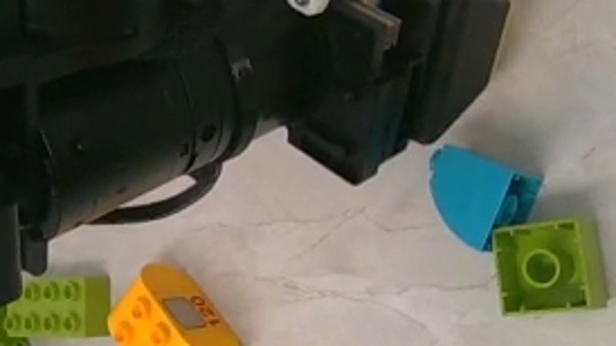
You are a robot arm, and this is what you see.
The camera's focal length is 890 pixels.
how wide the green brick near (549,261) is? Answer: About 34 millimetres.
Which sits closer to the camera, the green brick near (549,261) or the orange lego near (174,340), in this frame? Answer: The green brick.
